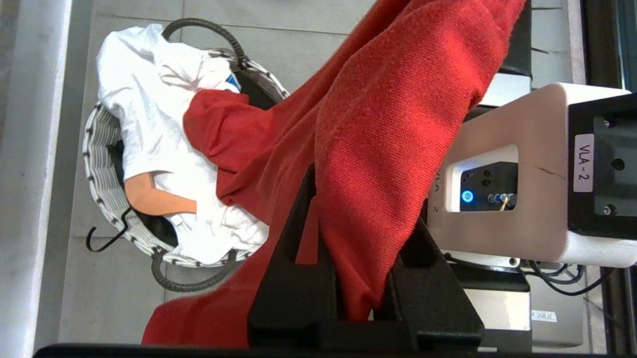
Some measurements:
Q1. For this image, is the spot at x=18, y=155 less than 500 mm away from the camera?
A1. no

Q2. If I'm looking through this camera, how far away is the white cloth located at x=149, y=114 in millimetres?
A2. 543 mm

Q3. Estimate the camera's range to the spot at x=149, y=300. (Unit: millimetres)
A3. 825 mm

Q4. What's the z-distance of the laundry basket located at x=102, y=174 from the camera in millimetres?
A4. 556 mm

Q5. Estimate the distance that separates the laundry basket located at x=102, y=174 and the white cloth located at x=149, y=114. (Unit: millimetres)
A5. 134 mm

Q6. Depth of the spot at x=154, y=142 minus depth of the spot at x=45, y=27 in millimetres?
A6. -181 mm

